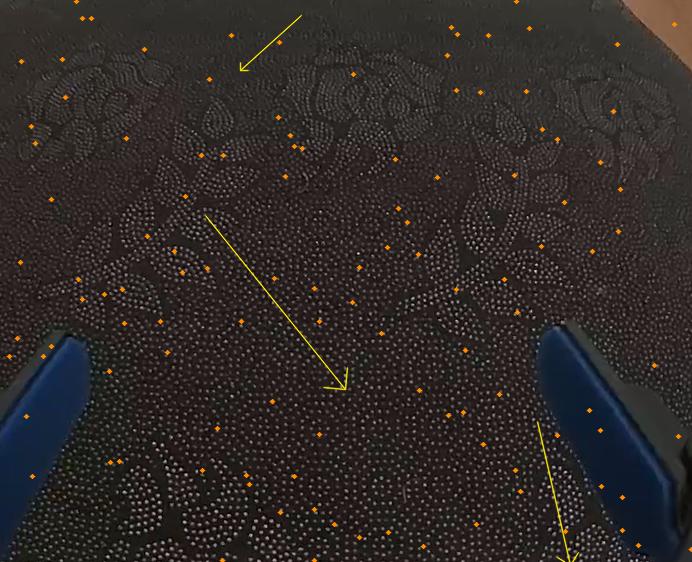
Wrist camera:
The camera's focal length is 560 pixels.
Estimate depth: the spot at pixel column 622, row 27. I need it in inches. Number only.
14.1
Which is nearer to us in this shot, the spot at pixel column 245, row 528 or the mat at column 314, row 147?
spot at pixel column 245, row 528
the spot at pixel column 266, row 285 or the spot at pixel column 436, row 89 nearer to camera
spot at pixel column 266, row 285
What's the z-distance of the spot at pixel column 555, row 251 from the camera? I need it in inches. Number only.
10.2
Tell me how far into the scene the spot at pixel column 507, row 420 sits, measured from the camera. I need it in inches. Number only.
8.6
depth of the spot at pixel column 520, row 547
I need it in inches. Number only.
7.6
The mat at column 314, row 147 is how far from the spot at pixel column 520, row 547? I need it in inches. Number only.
8.5
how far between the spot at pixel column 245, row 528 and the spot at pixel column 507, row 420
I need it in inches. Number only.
4.4
